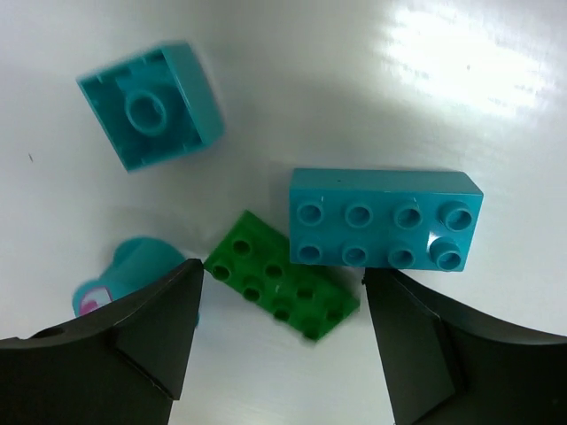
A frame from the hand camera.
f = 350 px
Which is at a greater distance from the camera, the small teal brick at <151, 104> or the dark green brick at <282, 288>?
The dark green brick lies farther out.
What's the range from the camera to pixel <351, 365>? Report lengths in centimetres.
Around 18.0 centimetres.
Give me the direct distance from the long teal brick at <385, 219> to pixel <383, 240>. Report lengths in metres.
About 0.008 metres, straight-line.
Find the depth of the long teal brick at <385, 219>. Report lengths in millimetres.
It's 117 millimetres away.
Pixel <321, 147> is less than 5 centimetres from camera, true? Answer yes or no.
no
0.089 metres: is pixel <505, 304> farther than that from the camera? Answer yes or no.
yes
